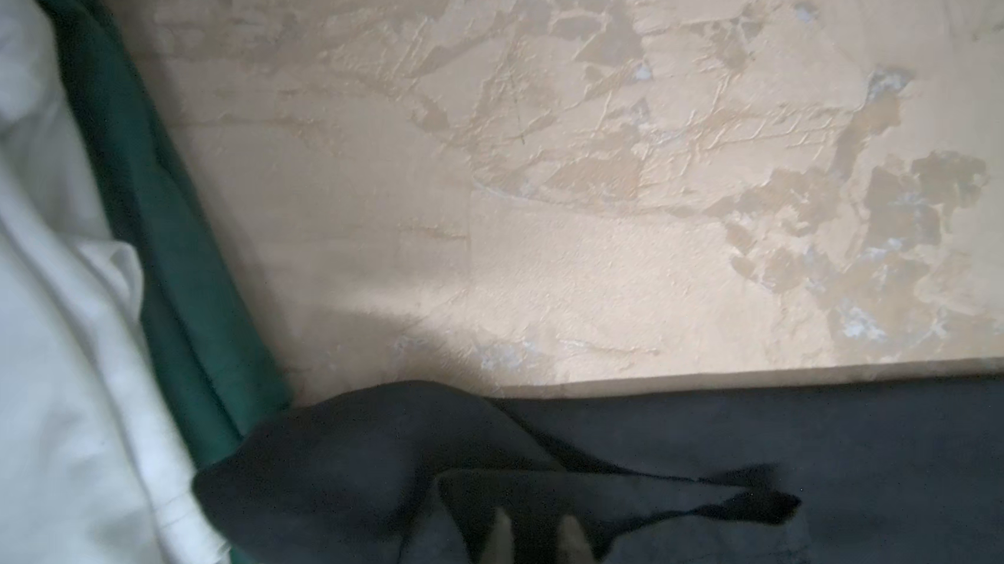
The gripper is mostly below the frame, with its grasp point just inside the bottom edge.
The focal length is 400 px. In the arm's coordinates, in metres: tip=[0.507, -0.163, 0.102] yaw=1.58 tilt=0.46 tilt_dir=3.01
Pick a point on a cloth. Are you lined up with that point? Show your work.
Cloth: pixel (955, 485)
Spot straight below the gripper: (522, 442)
Offset right in the picture ≈ 0.211 m
Offset up in the picture ≈ -0.030 m
Picture right, in the arm's axes = (cos(yaw), sin(yaw)) = (cos(1.58), sin(1.58)) = (-0.009, 1.000)
Picture up, in the arm's axes = (-sin(yaw), cos(yaw)) = (-1.000, -0.009)
Move = offset right × picture right + offset up × picture up = 0.211 × (-0.009, 1.000) + (-0.030) × (-1.000, -0.009) = (0.028, 0.211) m
Target = tip + move = (0.507, -0.163) + (0.028, 0.211) = (0.535, 0.048) m
Length of the move = √(0.028² + 0.211²) = 0.213 m
Lined up (within 0.02 m)? 0.213 ≥ 0.02, so no
